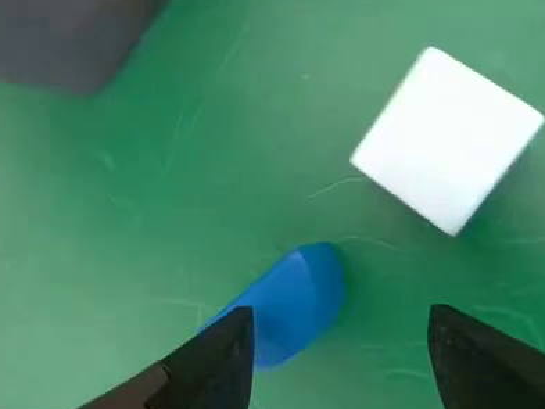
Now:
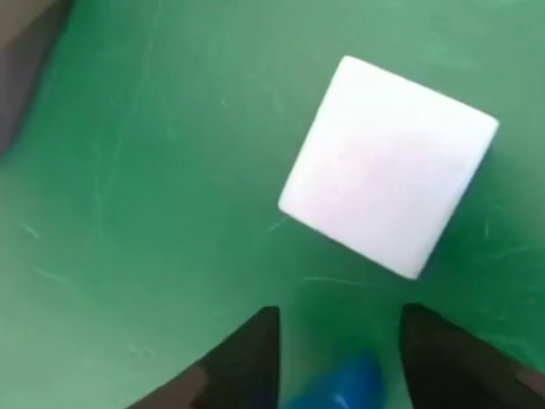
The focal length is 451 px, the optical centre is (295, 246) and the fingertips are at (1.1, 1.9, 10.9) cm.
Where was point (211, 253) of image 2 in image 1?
[270, 201]
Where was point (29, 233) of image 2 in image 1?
[106, 164]
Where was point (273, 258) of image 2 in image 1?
[322, 214]
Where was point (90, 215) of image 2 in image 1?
[167, 154]
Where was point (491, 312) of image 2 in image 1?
[506, 287]
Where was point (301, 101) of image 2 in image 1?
[377, 84]
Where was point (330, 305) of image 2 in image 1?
[365, 261]
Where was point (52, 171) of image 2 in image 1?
[139, 112]
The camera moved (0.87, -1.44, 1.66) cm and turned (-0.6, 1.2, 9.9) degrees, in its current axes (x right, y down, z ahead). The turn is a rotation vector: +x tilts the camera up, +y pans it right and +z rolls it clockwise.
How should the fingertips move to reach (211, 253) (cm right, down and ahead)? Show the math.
Same point in image 1: (270, 201)
Lens distortion: small
With the camera's turn undone = (270, 201) rotated by (0.6, -1.2, -9.9) degrees = (253, 202)
Disparity in y = 202 - 253 = -51 px
Pixels from centre = 202 - 246 = -44 px
Depth = (focal length · move down - pixels from centre · move ahead) / disparity = (451 · (-1.44) - (-44) · 1.66) / (-51) = (-649.44 - (-73.04)) / (-51) = -576.4 / (-51) = 11.3 cm
Right of the camera = (x - centre x) · depth / focal length = (211 - 295) · 11.3 / 451 = -2.1 cm
Down from the camera = (y - centre y) · depth / focal length = (253 - 246) · 11.3 / 451 = 0.2 cm
From the fingertips = (right, down, depth) - fingertips = (-2.1, 0.2, 11.3) - (1.1, 1.9, 10.9) = (-3.2, -1.7, 0.4) cm
Is that point where the fingertips would close? maybe
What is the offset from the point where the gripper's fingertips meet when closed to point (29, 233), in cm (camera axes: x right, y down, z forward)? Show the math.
Same point in image 1: (106, 164)
Lens distortion: small
With the camera's turn undone = (106, 164) rotated by (0.6, -1.2, -9.9) degrees = (83, 193)
Disparity in x = 83 - 29 = 54 px
Pixels from centre = 83 - 295 = -212 px
Depth = (focal length · move right - pixels from centre · move ahead) / disparity = (451 · 0.87 - (-212) · 1.66) / 54 = (392.37 - (-351.92)) / 54 = 744.29 / 54 = 13.8 cm
Right of the camera = (x - centre x) · depth / focal length = (29 - 295) · 13.8 / 451 = -8.1 cm
Down from the camera = (y - centre y) · depth / focal length = (233 - 246) · 13.8 / 451 = -0.4 cm
From the fingertips = (right, down, depth) - fingertips = (-8.1, -0.4, 13.8) - (1.1, 1.9, 10.9) = (-9.2, -2.3, 2.9) cm
Is that point where the fingertips would close? no
